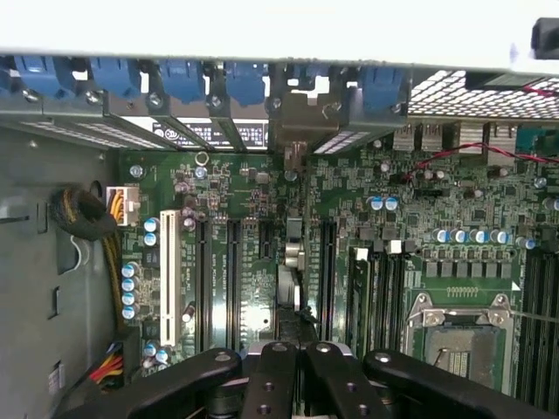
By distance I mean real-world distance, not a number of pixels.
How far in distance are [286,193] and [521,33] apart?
0.16 m

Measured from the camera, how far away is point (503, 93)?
148 millimetres

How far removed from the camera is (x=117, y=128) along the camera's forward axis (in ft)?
0.47

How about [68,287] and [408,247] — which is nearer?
[68,287]

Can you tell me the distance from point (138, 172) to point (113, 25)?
0.16 metres

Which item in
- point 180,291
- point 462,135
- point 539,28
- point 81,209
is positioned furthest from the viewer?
point 180,291

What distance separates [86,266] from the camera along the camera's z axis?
0.648 ft

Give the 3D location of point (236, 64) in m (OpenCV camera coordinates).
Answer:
(-0.012, -0.043, 0.100)

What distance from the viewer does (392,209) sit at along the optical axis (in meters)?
0.22

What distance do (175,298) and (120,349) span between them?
44 millimetres

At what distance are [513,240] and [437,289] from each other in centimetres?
6.3

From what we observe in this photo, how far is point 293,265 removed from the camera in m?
0.17

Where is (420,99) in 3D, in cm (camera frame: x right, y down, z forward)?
(6.7, -5.4, 16.1)

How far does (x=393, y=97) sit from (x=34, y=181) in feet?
0.51

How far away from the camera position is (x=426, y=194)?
0.727 ft

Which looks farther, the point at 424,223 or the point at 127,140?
the point at 424,223

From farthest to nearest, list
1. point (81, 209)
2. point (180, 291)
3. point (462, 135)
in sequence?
point (180, 291) > point (462, 135) > point (81, 209)

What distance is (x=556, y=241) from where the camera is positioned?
22.2cm

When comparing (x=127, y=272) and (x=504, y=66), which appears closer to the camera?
(x=504, y=66)

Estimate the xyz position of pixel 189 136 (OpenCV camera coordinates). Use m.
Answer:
(-0.044, -0.037, 0.167)

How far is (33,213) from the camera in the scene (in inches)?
6.01

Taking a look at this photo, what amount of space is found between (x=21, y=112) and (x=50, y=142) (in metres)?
0.05

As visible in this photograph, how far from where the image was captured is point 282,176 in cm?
22.9
